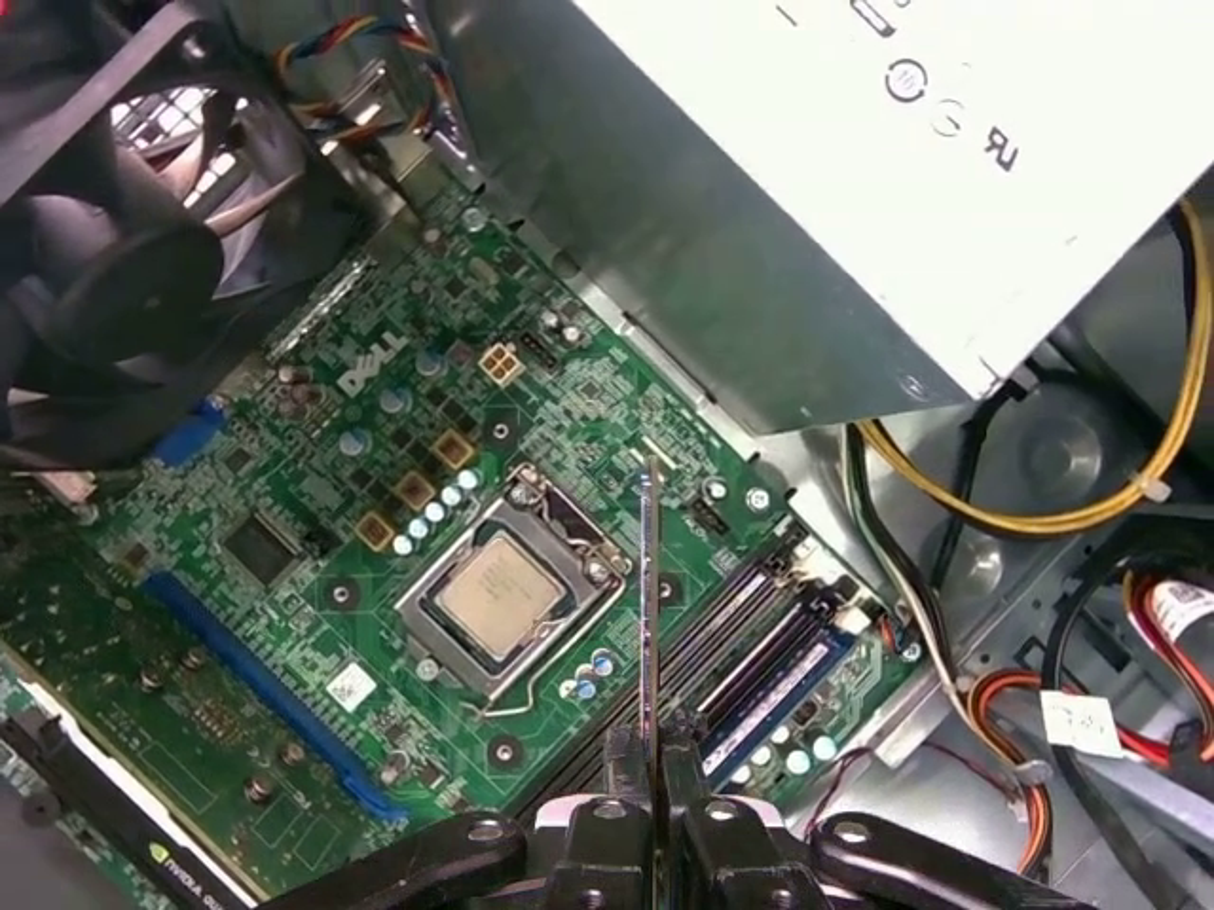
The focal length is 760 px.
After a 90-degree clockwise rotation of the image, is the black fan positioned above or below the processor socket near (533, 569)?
above
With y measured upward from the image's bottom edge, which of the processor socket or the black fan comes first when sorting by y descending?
the black fan
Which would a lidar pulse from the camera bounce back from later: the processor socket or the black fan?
the processor socket
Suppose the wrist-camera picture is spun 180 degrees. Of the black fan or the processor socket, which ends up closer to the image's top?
the processor socket
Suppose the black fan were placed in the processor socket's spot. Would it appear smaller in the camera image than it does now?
yes
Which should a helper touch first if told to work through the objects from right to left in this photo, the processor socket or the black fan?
the processor socket
